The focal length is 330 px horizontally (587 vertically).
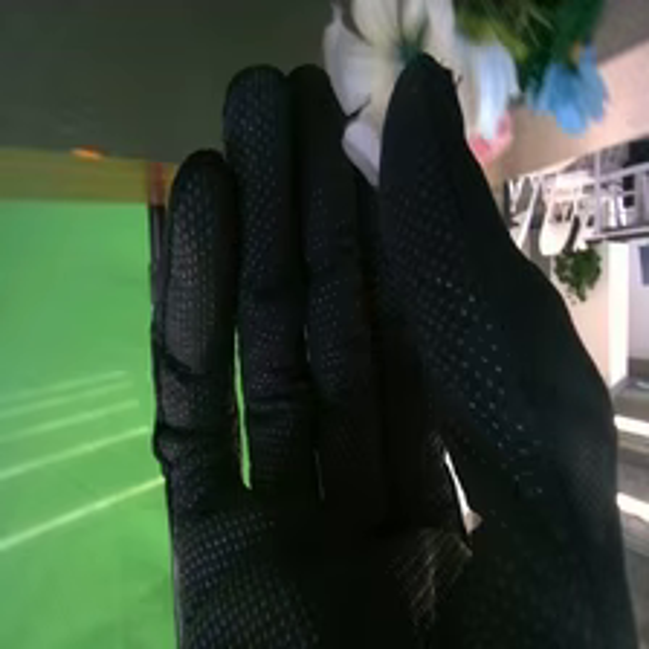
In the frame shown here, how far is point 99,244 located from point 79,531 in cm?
51.8

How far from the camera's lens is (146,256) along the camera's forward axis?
1143 millimetres

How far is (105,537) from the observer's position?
1.073m

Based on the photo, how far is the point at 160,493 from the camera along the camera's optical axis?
1.176m

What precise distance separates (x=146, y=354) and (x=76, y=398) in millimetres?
208

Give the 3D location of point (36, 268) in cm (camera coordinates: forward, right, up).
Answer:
(95.9, -86.2, 9.0)

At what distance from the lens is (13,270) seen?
92.9 centimetres

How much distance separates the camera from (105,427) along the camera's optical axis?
3.510 ft

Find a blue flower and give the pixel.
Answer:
(572, 91)

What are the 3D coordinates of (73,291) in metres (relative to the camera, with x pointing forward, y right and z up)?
(1.014, -0.793, 0.055)

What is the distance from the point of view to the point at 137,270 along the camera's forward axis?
112.6 cm

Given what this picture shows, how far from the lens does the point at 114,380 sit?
3.553 ft

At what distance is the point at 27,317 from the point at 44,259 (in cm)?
10.5

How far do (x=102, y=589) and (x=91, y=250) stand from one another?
62.7 cm

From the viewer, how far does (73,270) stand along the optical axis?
1.013m
